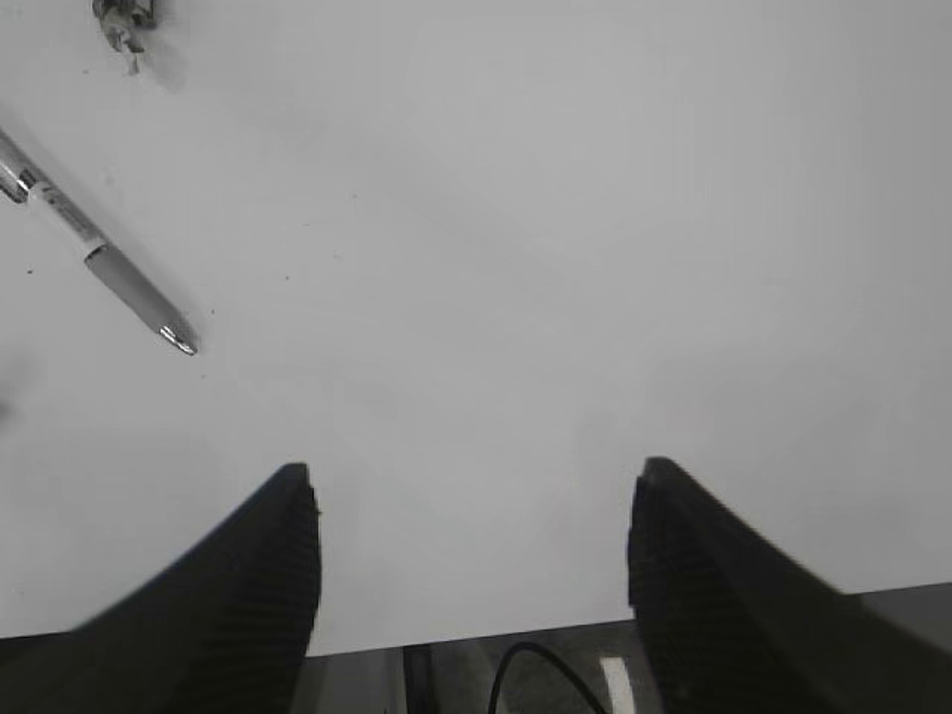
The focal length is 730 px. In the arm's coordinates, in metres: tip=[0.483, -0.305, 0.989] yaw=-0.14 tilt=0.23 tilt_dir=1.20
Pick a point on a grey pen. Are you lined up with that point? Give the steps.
Grey pen: pixel (24, 185)
Going straight down, the gripper lands at: (437, 294)
Offset right in the picture ≈ -0.162 m
Offset up in the picture ≈ 0.046 m
Picture right, in the arm's axes = (cos(yaw), sin(yaw)) = (cos(-0.14), sin(-0.14)) = (0.990, -0.140)
Picture up, in the arm's axes = (-sin(yaw), cos(yaw)) = (0.140, 0.990)
Move = offset right × picture right + offset up × picture up = -0.162 × (0.990, -0.140) + 0.046 × (0.140, 0.990) = (-0.154, 0.068) m
Goal = tip + move = (0.483, -0.305) + (-0.154, 0.068) = (0.329, -0.237) m
Length of the move = √((-0.154)² + 0.068²) = 0.168 m
Lined up (within 0.02 m)? 0.168 ≥ 0.02, so no
